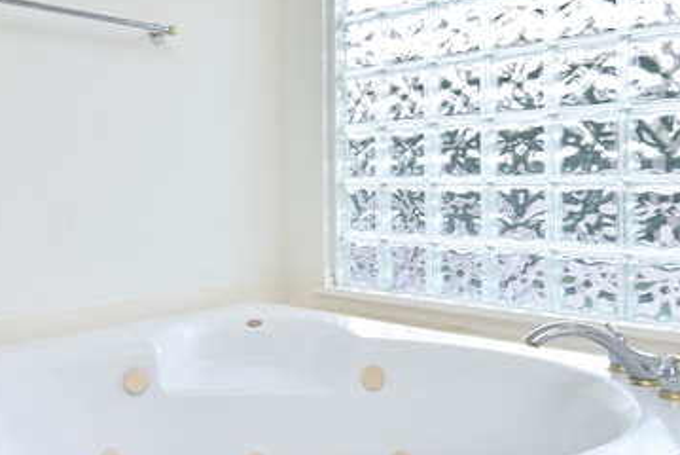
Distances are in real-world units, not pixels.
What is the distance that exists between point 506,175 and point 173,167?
3.16ft

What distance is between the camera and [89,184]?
6.17 feet

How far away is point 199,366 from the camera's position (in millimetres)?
1884

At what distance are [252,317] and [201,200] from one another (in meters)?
0.44

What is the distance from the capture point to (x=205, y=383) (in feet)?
6.04

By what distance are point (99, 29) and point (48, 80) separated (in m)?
0.22

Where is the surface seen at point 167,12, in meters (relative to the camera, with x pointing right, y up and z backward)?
(-0.52, 0.65, -2.07)

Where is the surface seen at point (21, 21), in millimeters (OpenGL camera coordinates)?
(-802, 518, -1694)

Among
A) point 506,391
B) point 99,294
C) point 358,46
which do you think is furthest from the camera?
point 358,46

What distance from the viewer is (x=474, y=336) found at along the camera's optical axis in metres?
2.00

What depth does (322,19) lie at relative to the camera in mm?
2370

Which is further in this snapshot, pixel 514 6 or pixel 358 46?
pixel 358 46

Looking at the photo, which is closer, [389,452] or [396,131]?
[389,452]

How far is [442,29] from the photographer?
2113 mm

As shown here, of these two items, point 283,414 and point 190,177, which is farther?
point 190,177

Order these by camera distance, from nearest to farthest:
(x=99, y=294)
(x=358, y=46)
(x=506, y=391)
(x=506, y=391) < (x=99, y=294) < (x=358, y=46)

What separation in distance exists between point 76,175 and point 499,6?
1.24m

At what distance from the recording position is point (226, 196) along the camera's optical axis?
2.29 meters

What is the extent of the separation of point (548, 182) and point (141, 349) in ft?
3.72

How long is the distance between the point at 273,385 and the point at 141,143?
0.78 m

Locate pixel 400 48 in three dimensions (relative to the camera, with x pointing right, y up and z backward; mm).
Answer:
(183, 556, -2217)

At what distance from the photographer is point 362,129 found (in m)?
2.32

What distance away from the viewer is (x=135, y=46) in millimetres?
1977
